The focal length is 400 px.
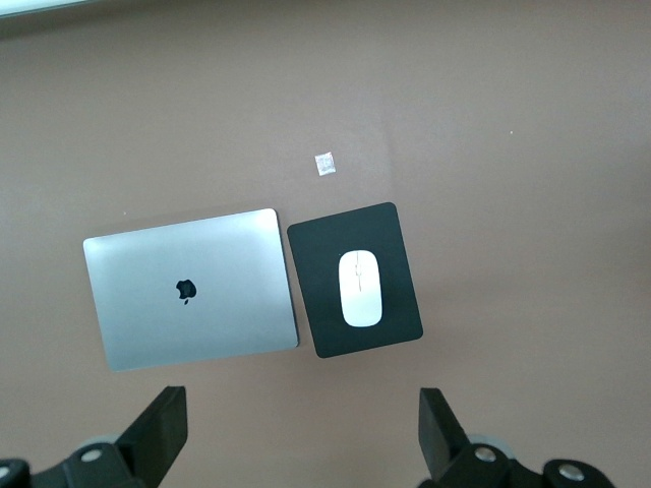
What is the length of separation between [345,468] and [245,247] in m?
0.376

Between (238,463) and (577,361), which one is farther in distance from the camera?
(238,463)

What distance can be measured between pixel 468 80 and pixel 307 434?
57.4 centimetres

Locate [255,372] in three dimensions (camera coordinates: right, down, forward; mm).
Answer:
(-112, 191, 606)

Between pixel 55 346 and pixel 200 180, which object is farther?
pixel 55 346

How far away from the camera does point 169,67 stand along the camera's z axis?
57.2cm

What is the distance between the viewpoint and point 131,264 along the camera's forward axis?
0.594 m

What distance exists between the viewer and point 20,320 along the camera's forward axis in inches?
24.59

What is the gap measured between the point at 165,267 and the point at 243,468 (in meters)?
0.340

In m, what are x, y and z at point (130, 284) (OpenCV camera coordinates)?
(-0.301, 0.054, 0.597)

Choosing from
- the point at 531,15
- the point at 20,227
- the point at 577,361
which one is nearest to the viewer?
the point at 531,15

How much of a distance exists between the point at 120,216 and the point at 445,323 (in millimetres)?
515

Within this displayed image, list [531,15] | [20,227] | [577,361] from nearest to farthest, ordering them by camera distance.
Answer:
[531,15]
[577,361]
[20,227]

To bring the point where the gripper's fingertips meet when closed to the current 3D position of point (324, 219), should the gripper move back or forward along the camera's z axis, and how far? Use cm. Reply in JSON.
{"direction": "forward", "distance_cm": 41.3}

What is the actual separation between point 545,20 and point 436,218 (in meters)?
0.303

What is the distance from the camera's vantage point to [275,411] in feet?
2.001

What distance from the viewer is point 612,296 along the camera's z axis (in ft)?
1.835

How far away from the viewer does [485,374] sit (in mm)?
582

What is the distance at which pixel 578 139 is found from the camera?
1.783ft

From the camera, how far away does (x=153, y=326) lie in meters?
0.601

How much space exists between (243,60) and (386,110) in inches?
8.55

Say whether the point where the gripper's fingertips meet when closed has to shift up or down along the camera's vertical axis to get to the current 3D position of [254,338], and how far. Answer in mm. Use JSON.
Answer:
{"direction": "down", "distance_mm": 73}

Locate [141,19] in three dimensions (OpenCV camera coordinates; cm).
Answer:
(-27.2, -33.3, 56.9)

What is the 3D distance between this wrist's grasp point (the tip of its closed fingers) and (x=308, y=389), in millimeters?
466

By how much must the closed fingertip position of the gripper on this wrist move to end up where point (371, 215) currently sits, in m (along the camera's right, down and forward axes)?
(0.073, -0.111, 0.408)

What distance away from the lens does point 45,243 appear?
610mm

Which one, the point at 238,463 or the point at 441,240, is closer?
the point at 441,240
